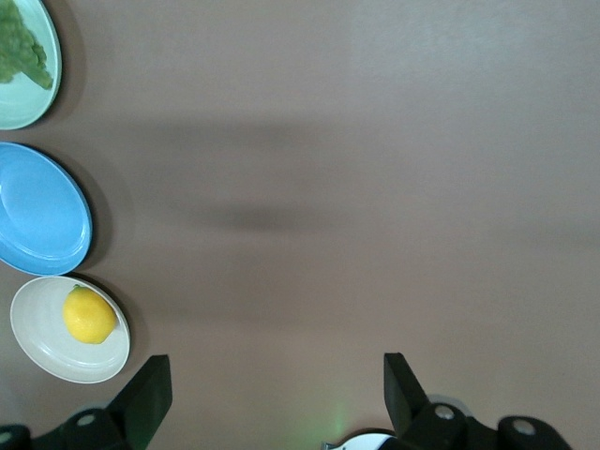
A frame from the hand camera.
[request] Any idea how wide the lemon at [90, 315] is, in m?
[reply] approx. 0.080 meters
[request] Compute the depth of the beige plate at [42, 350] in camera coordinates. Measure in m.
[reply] approx. 0.596 meters
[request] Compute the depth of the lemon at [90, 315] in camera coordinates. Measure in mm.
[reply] approx. 513 millimeters
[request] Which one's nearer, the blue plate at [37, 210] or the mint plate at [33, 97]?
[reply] the mint plate
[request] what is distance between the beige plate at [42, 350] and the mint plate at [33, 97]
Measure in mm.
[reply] approx. 406 millimeters
